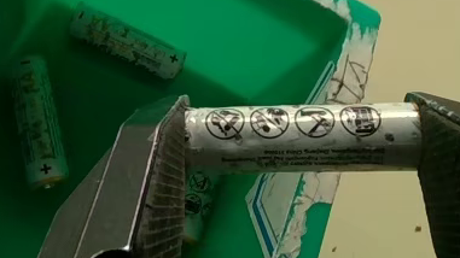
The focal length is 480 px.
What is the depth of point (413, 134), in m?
0.093
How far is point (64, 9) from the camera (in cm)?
19.6
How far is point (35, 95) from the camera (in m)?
0.173
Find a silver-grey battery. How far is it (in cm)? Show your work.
Location: (302, 135)
Endpoints: (188, 141), (421, 136)
Span in pixels = sqrt((421 - 188)**2 + (141 - 136)**2) = 233 px
Physical span ~ 4.6 cm
Distance = focal length * physical span / span in pixels = 480 * 4.6 / 233 = 9.5 cm
